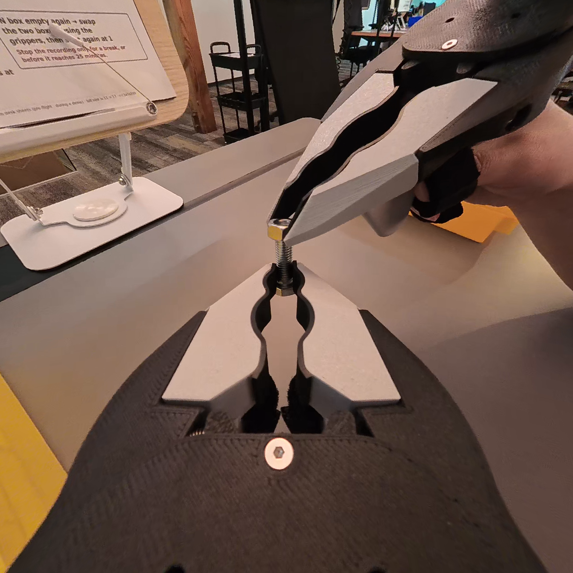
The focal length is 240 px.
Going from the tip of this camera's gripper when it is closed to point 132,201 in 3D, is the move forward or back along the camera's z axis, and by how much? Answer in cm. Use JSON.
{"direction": "forward", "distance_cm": 25.4}

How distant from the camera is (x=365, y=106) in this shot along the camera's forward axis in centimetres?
12.4

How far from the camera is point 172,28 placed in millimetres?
2159

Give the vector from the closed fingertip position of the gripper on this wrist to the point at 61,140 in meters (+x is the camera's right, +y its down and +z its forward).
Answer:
(-0.232, -0.136, 0.095)

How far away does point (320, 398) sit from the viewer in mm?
69

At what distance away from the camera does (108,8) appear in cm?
25.8

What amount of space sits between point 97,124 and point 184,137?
2.960 m

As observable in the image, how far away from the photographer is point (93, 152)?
2406mm

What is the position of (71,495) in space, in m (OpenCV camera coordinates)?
(-0.043, 0.042, 0.048)

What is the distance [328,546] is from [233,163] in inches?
23.02

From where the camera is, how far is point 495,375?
22.0cm

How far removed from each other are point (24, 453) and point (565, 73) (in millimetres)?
362

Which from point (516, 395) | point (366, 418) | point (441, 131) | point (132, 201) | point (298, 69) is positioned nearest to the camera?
point (366, 418)

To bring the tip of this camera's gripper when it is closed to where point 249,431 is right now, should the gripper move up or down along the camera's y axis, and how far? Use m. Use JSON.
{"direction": "down", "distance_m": 0.129}

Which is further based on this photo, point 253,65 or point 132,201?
point 253,65

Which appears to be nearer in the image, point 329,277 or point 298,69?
point 329,277

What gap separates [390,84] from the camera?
12.3cm

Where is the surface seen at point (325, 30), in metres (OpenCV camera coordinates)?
(0.147, -0.976, 0.915)

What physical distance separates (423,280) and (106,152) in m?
3.149

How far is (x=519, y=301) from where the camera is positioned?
275 millimetres

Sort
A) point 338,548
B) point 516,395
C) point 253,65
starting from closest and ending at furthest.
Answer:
point 338,548 → point 516,395 → point 253,65

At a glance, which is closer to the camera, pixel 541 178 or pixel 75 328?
pixel 541 178

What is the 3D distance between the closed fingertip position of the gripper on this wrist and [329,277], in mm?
156

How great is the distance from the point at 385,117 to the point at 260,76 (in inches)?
103.37

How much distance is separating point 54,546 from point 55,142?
0.342 meters

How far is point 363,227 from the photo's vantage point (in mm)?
370

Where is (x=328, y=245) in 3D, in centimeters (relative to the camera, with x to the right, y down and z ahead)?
(5.9, -5.9, 34.2)
